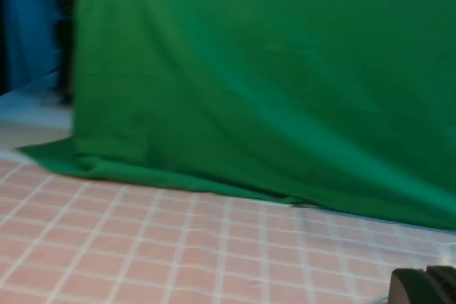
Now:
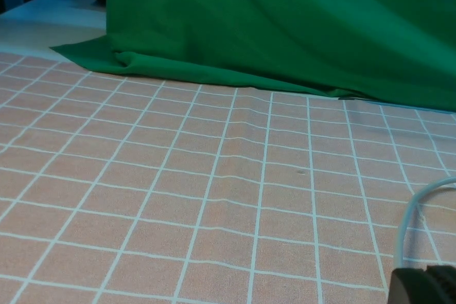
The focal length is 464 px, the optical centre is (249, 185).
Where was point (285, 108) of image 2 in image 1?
[241, 216]
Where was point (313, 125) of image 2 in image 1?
[266, 234]
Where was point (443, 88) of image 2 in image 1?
[384, 201]
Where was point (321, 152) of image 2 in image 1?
[274, 262]
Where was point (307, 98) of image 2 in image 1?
[261, 205]
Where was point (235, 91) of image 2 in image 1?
[194, 196]
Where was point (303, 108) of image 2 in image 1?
[258, 215]
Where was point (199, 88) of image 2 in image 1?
[159, 192]
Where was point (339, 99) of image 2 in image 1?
[292, 207]
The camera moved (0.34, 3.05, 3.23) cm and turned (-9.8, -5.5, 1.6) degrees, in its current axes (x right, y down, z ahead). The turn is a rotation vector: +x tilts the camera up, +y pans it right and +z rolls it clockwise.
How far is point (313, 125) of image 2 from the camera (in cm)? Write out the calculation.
In image 1: (266, 234)
Lens distortion: small
Corrected for the turn = (266, 234) rotated by (9.8, 5.5, -1.6) degrees = (311, 153)
Shift in y = 153 - 125 = 28 px
Pixels from centre = 153 - 185 = -32 px
Depth = (focal length · move down - pixels from centre · move ahead) / shift = (464 · 3.05 - (-32) · 3.23) / 28 = (1415.2 - (-103.36)) / 28 = 1518.56 / 28 = 54.2 cm
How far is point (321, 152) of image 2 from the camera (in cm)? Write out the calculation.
In image 1: (274, 262)
Lens distortion: small
Corrected for the turn = (274, 262) rotated by (9.8, 5.5, -1.6) degrees = (320, 181)
Shift in y = 181 - 152 = 29 px
Pixels from centre = 181 - 185 = -4 px
Depth = (focal length · move down - pixels from centre · move ahead) / shift = (464 · 3.05 - (-4) · 3.23) / 29 = (1415.2 - (-12.92)) / 29 = 1428.12 / 29 = 49.2 cm
